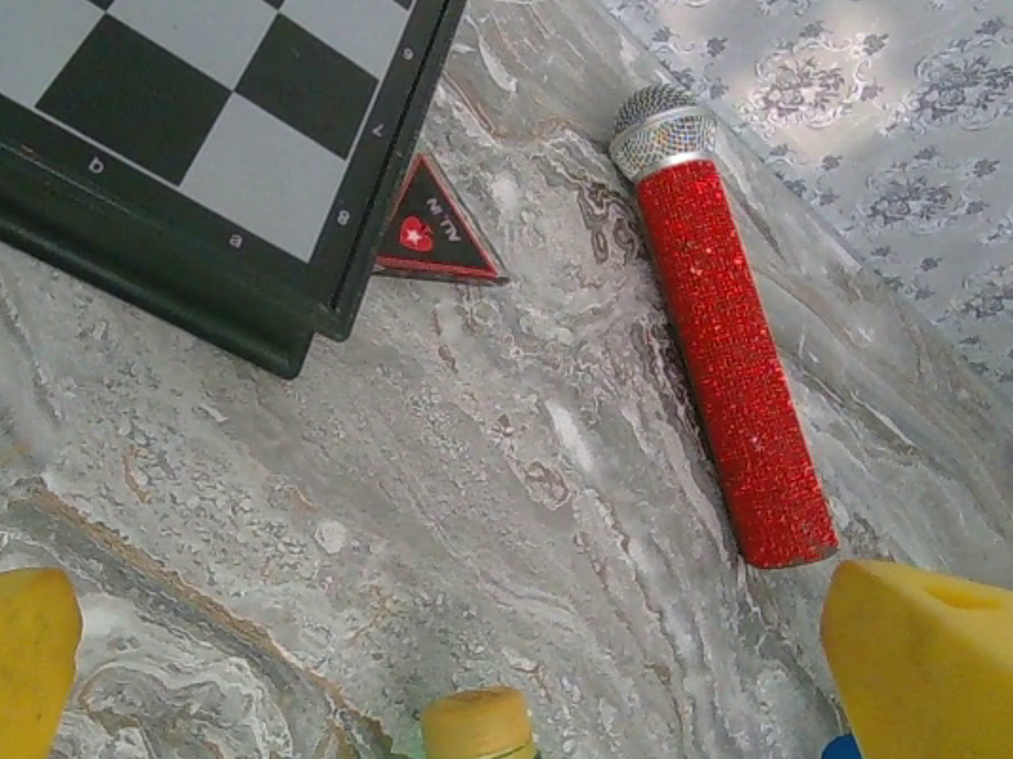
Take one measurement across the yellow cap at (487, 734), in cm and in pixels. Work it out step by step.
Physical span: about 3.0 cm
Edges: (422, 734), (532, 734)
Apparent span = 532 - 422 = 110 px
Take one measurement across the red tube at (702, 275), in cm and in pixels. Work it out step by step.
Physical span: about 22.5 cm
Edges: (647, 88), (790, 566)
Apparent span = sqrt((790 - 647)^2 + (566 - 88)^2) = 499 px
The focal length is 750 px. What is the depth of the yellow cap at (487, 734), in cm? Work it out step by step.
Distance = focal length * physical span / apparent span = 750 * 3.0 / 110 = 20.5 cm
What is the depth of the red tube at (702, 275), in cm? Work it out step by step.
Distance = focal length * physical span / apparent span = 750 * 22.5 / 499 = 33.8 cm
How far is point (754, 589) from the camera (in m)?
0.334
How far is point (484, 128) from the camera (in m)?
0.340
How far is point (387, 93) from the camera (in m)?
0.257
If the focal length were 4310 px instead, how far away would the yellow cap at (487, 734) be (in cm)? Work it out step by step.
Distance = focal length * physical span / apparent span = 4310 * 3.0 / 110 = 117.5 cm
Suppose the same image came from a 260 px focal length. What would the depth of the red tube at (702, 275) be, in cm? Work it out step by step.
Distance = focal length * physical span / apparent span = 260 * 22.5 / 499 = 11.7 cm
